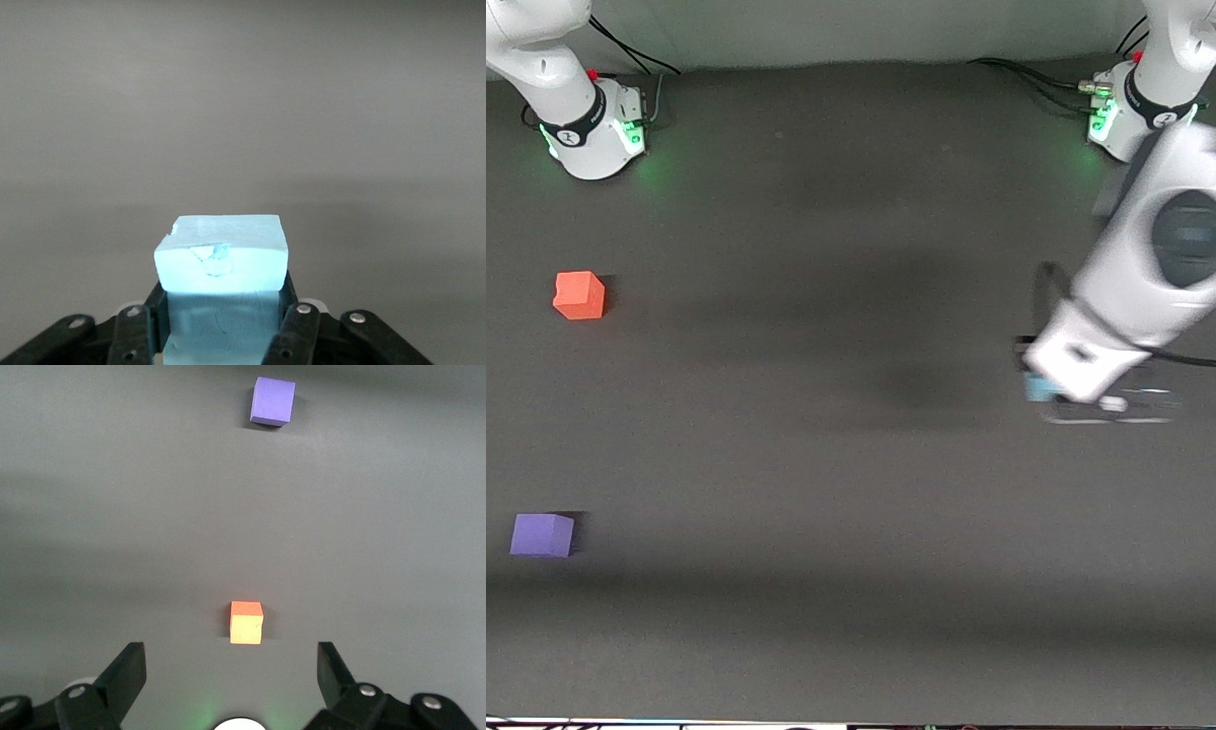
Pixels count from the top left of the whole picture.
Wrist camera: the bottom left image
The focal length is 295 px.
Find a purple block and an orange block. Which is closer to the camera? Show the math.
Purple block: at (273, 400), depth: about 47.6 cm
Orange block: at (247, 623), depth: about 56.9 cm
Depths: 47.6 < 56.9
Closer to the camera: purple block
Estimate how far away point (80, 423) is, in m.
0.52
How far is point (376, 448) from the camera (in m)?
0.56
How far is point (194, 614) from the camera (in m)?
0.62
